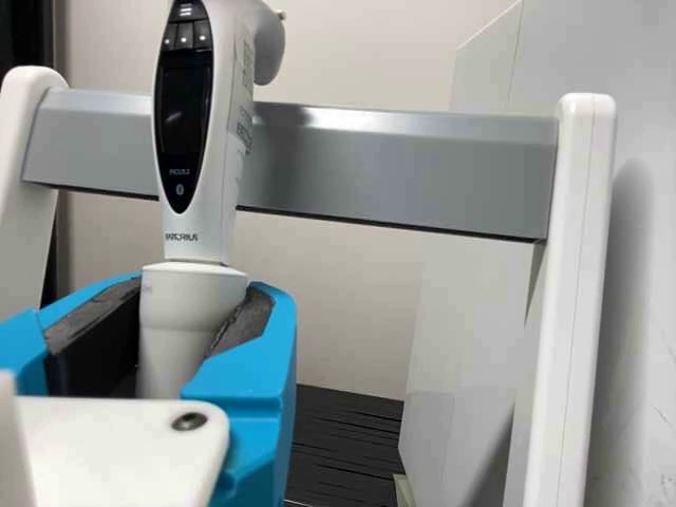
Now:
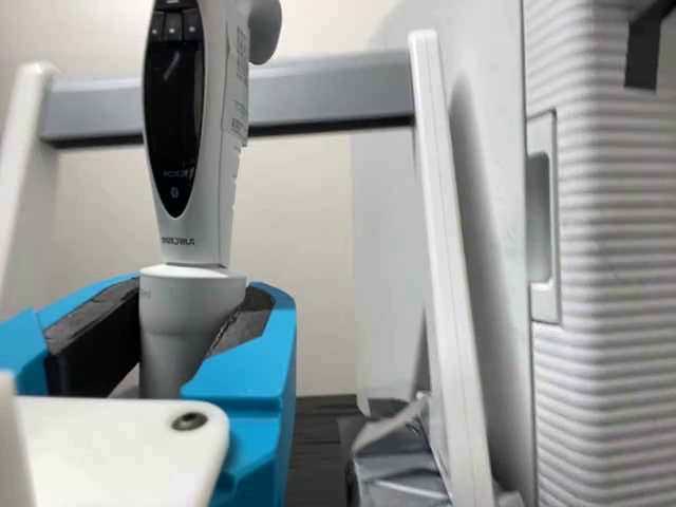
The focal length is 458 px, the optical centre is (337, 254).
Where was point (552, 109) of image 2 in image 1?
out of view
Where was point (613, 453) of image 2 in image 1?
out of view
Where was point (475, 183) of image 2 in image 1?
[625, 346]
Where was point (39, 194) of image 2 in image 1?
[25, 252]
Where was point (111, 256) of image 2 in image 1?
hidden
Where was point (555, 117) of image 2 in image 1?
out of view
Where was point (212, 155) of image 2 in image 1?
moved
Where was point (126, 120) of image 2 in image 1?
[131, 173]
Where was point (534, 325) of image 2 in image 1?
out of view
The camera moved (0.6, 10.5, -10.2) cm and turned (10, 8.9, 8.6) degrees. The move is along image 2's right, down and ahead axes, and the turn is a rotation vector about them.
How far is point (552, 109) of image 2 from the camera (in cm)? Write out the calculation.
Match in image 1: out of view, so can't triangulate
Depth ≈ 24.0 cm
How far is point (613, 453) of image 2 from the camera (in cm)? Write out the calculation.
Match in image 1: out of view, so can't triangulate
Depth ≈ 22.7 cm
